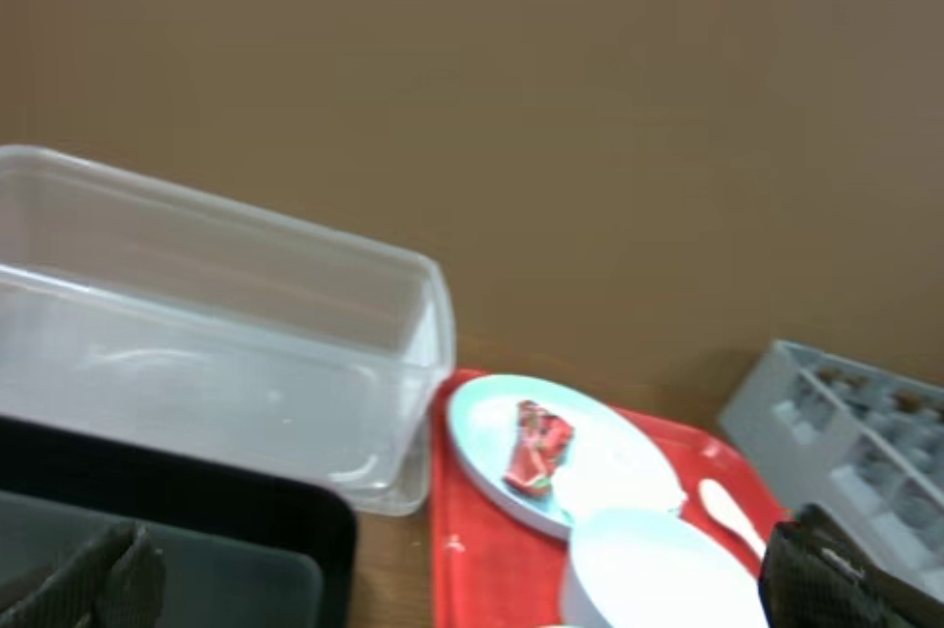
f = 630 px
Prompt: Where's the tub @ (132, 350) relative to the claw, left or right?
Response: left

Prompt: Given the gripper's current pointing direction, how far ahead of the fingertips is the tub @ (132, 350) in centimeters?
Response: 21.1

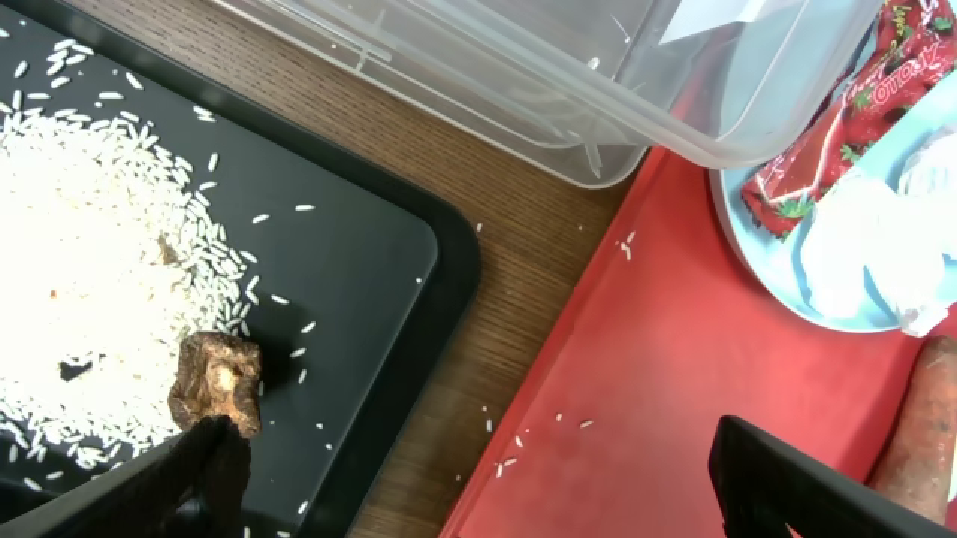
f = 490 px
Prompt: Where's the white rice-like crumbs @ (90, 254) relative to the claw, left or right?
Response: left

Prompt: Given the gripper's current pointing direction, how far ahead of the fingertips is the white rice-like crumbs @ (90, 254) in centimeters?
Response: 9.0

